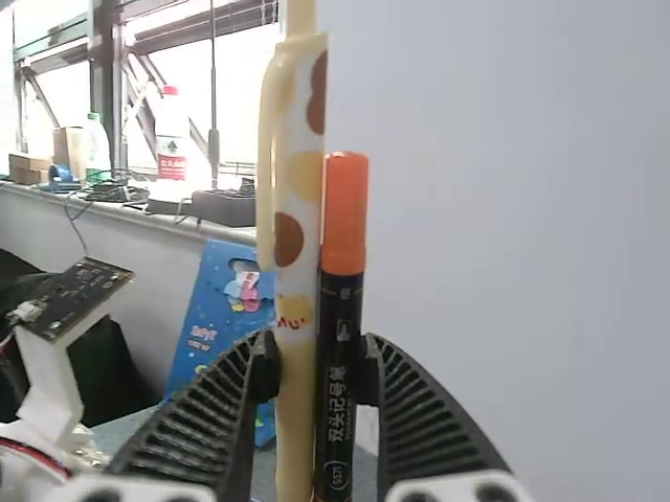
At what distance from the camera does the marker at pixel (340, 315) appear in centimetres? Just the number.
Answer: 11.8
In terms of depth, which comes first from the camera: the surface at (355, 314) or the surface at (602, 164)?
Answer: surface at (355, 314)
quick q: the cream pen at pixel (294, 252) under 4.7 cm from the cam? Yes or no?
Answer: No
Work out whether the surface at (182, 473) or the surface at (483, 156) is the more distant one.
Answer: surface at (483, 156)
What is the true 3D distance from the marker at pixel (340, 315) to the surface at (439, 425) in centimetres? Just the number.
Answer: 3.7
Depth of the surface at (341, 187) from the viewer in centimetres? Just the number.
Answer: 11.2
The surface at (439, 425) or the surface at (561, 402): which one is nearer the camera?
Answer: surface at (439, 425)
